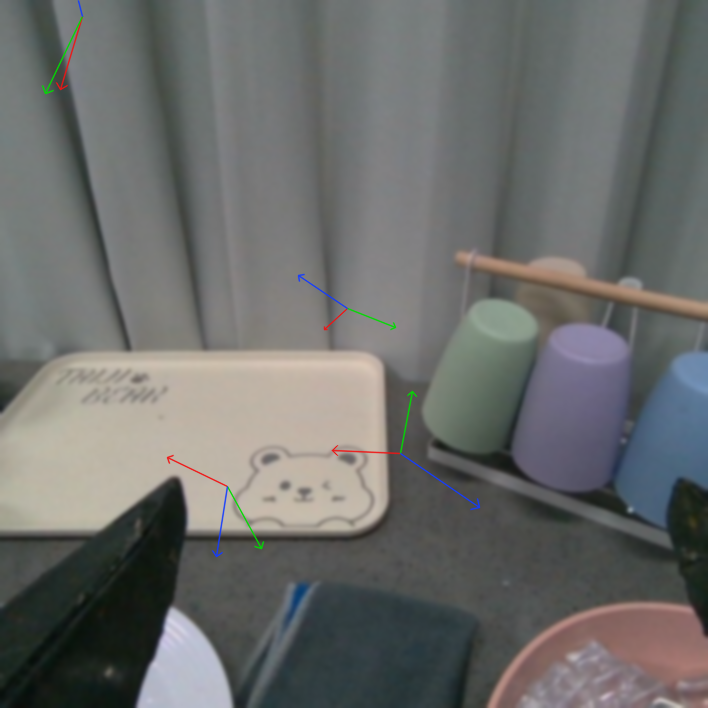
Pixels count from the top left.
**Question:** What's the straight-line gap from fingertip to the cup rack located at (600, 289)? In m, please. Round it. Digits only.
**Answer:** 0.43

